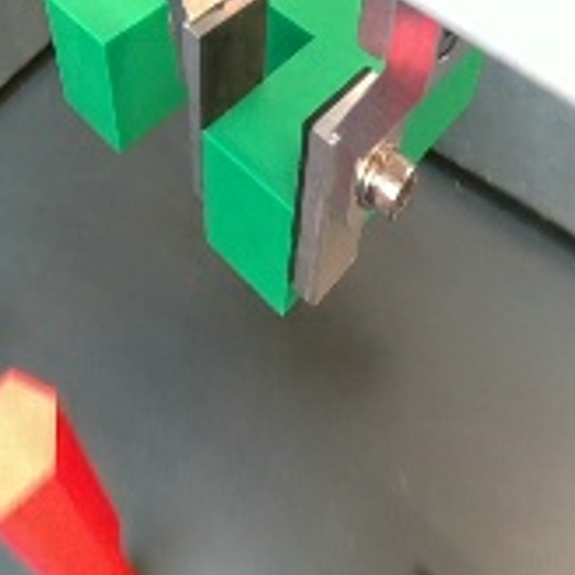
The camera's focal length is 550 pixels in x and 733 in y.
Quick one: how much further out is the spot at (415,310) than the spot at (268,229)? 3.8 inches.
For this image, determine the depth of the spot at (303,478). 8.1 inches.
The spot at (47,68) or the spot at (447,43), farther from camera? The spot at (47,68).
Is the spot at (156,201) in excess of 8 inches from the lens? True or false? True.
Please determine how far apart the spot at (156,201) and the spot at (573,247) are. 7.6 inches.
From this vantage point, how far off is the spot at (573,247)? 10.2 inches.
